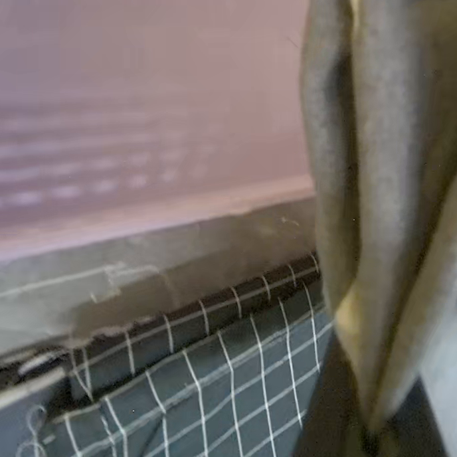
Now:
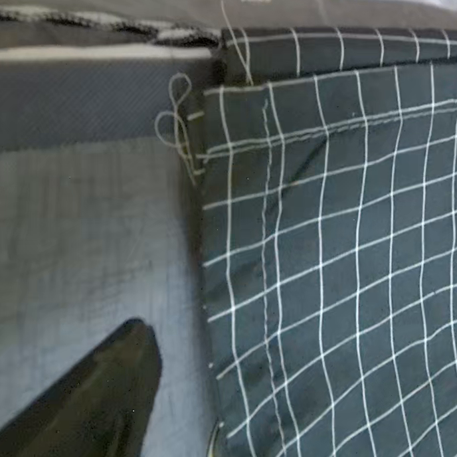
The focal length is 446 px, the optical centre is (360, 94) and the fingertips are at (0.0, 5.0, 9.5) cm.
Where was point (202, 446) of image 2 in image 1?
out of view
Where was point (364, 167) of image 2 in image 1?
[202, 422]
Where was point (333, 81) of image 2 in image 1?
[164, 368]
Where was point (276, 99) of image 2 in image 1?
[113, 405]
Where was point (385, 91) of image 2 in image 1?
[211, 356]
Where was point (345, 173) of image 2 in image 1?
[185, 435]
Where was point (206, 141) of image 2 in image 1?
out of view
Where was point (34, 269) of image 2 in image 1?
out of view
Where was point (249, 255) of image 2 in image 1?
out of view
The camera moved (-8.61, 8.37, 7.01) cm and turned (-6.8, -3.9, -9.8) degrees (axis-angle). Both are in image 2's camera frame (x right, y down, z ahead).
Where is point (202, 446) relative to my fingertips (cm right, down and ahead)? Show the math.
Same point in image 1: out of view, so can't triangulate
Estimated depth ~ 14.2 cm
Right of the camera ~ -5.0 cm
Down from the camera ~ 10.5 cm
Offset = (right, down, depth) - fingertips = (-5.0, 10.5, 14.2) - (0.0, 5.0, 9.5) = (-5.0, 5.5, 4.7) cm
Between the fingers? no
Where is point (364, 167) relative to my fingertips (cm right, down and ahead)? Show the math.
Same point in image 1: (202, 422)
Lens distortion: small
With the camera's turn undone = (202, 422) rotated by (6.8, 3.9, 9.8) degrees = (201, 315)
Parallax in x = 201 - 364 = -163 px
Pixels from centre = 201 - 360 = -159 px
Depth = (focal length * move right - pixels from centre * move ahead) / parallax = (446 * (-8.61) - (-159) * 7.01) / (-163) = (-3840.06 - (-1114.59)) / (-163) = -2725.47 / (-163) = 16.7 cm
Right of the camera ~ 0.1 cm
Down from the camera ~ 2.5 cm
Offset = (right, down, depth) - fingertips = (0.1, 2.5, 16.7) - (0.0, 5.0, 9.5) = (0.1, -2.5, 7.2) cm
Between the fingers? no
